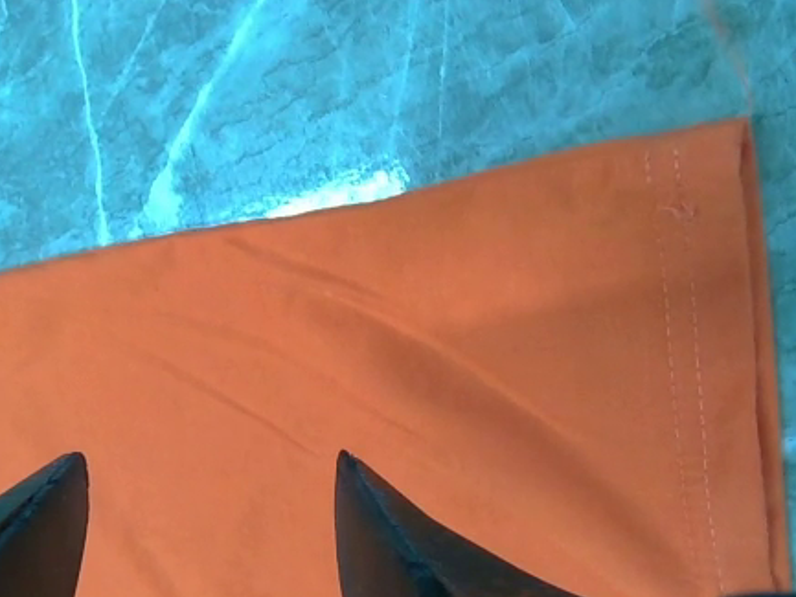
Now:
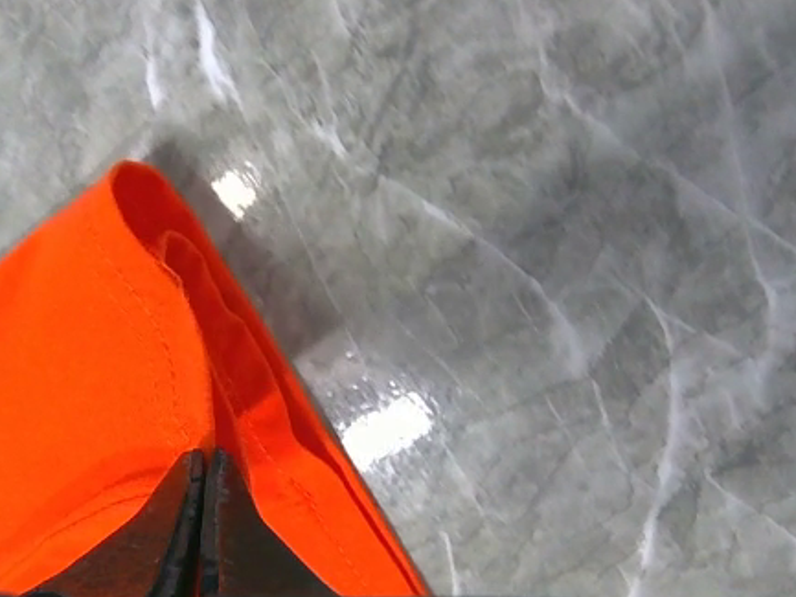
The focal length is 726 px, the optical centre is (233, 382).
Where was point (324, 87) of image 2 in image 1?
out of view
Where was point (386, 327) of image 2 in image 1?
out of view
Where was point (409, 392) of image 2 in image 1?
out of view
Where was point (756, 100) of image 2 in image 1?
out of view
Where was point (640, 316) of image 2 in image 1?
out of view
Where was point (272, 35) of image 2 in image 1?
out of view
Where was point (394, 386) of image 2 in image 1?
out of view
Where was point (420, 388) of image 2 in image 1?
out of view
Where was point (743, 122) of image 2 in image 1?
out of view
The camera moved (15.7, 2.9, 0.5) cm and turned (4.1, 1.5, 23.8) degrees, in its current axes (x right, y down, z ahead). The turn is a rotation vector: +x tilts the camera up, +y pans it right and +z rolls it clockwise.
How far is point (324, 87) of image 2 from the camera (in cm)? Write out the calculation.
Match in image 1: out of view, so can't triangulate
Estimated depth: about 16.3 cm
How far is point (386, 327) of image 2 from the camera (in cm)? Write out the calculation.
Match in image 1: out of view, so can't triangulate
Estimated depth: about 17.8 cm
